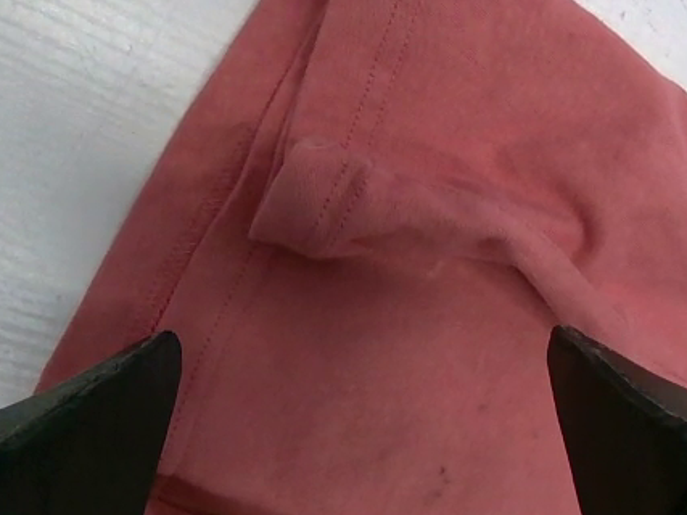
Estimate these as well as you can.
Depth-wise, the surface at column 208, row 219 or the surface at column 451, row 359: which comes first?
surface at column 208, row 219
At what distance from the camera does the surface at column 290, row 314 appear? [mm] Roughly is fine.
182
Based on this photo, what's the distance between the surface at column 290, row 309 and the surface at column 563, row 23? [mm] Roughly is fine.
115
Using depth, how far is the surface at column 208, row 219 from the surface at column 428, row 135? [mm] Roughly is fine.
66
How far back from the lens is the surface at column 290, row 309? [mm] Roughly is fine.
181
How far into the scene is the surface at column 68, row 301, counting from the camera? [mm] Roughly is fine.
168
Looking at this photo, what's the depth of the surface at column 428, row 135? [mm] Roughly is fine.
178
